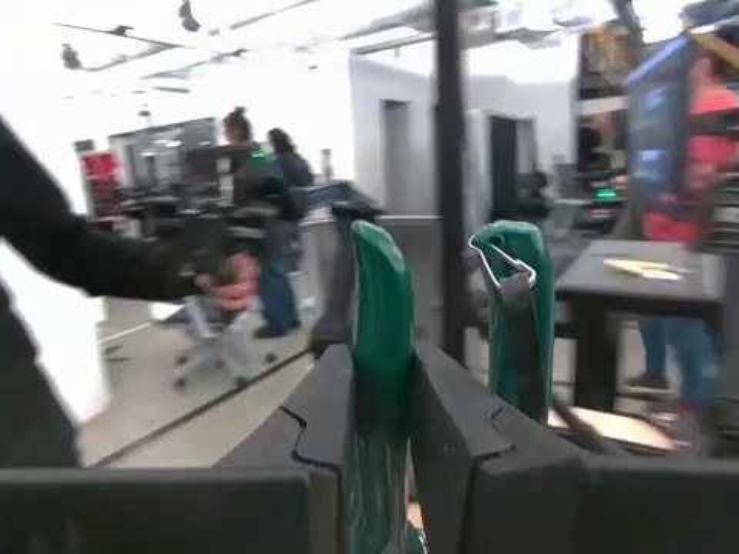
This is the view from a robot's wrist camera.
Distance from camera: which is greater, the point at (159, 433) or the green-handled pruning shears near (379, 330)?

The point at (159, 433) is the farther one.

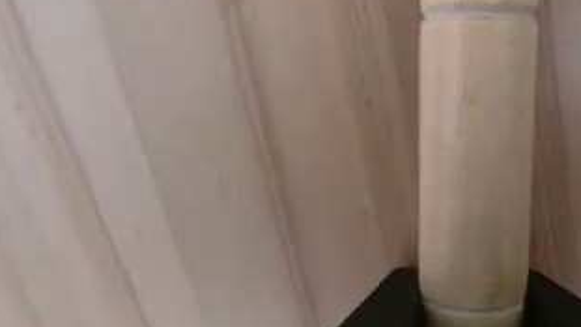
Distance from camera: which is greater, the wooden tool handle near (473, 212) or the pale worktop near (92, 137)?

The pale worktop is the farther one.

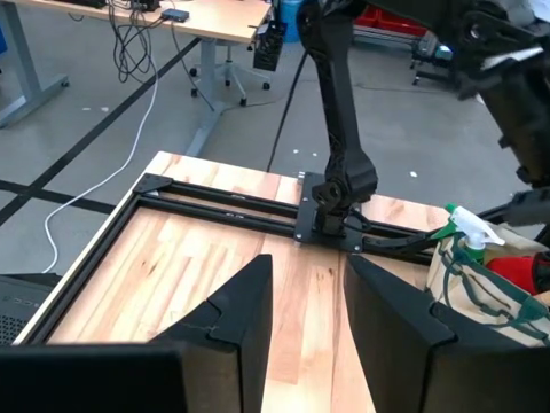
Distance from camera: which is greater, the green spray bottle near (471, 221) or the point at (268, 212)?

The point at (268, 212) is the farther one.

